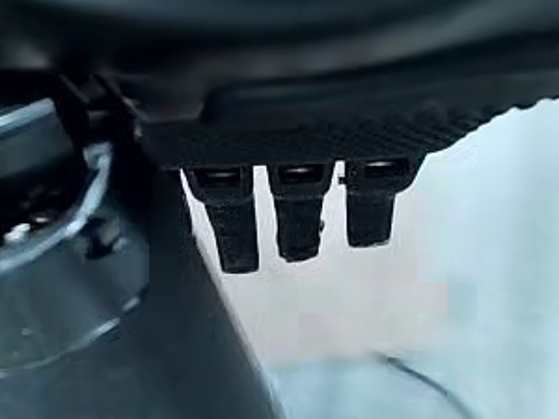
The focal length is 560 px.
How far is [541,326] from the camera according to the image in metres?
0.613

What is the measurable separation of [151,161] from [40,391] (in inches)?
1.16

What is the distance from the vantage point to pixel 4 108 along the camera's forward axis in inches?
2.12

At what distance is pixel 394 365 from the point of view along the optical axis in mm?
625

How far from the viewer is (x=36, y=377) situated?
2.36 inches

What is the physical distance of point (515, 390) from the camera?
22.63 inches

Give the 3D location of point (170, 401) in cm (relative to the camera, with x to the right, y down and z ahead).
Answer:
(-1.4, 2.5, 6.9)

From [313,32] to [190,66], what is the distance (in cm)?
1.1

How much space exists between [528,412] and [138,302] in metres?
0.591

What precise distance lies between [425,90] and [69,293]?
0.134 feet

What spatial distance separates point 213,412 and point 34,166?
4.0cm

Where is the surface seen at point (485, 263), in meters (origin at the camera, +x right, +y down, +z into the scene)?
(0.242, 0.067, 0.685)

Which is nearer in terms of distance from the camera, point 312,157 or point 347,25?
point 347,25

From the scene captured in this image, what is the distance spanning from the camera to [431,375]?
0.610 meters

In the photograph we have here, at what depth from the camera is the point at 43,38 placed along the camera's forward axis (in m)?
0.048

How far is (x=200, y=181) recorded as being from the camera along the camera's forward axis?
0.284 ft

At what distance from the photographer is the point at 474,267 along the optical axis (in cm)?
68.6

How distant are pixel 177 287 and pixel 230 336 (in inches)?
0.63

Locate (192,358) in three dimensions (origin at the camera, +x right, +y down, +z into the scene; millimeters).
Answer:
(-11, 19, 70)
